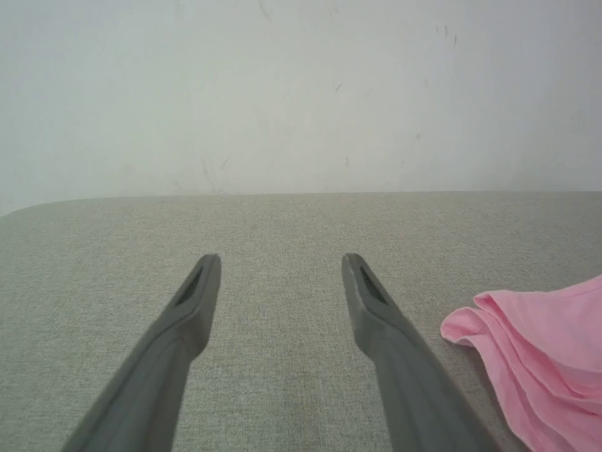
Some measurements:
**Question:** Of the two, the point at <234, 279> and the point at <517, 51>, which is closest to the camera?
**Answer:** point at <234, 279>

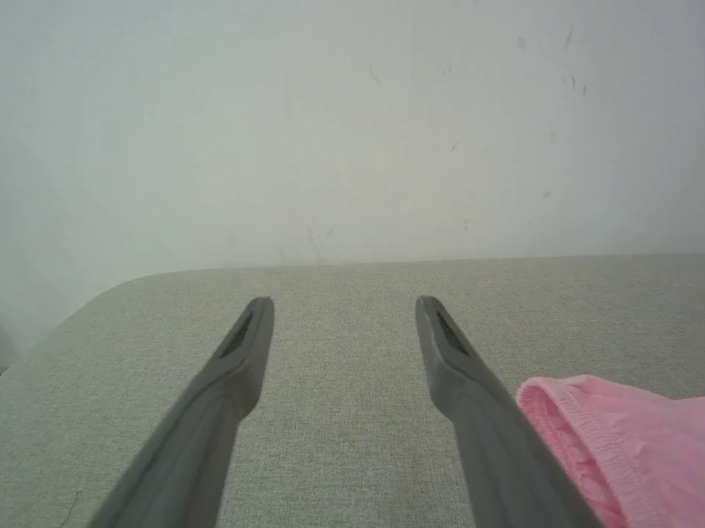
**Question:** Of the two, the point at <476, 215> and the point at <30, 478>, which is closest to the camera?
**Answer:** point at <30, 478>

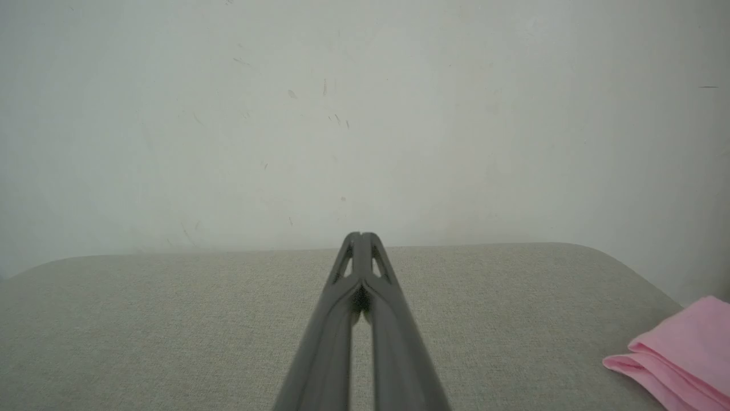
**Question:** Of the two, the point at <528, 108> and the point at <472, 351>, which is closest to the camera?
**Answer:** point at <472, 351>

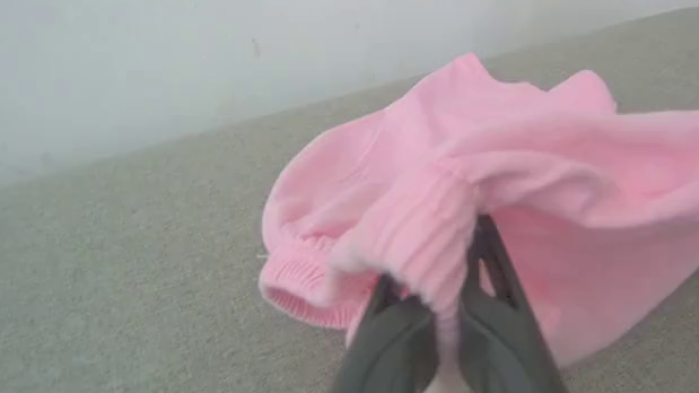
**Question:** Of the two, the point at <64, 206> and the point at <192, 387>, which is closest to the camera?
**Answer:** point at <192, 387>

